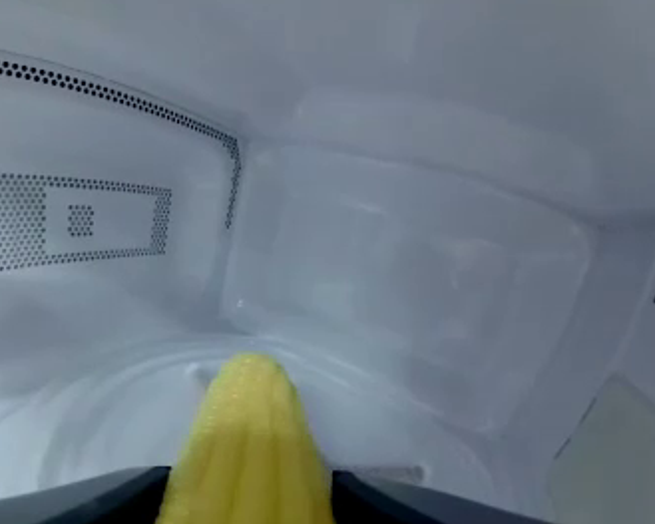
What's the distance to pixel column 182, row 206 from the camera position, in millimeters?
Approx. 253 mm.
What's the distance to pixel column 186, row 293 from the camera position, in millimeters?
Approx. 263 mm.
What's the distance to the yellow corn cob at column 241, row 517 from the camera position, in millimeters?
Approx. 58 mm.
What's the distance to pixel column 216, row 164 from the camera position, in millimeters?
Approx. 265 mm.
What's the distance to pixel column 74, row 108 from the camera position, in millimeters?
Approx. 125 mm.
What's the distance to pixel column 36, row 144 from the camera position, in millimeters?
Approx. 116 mm.
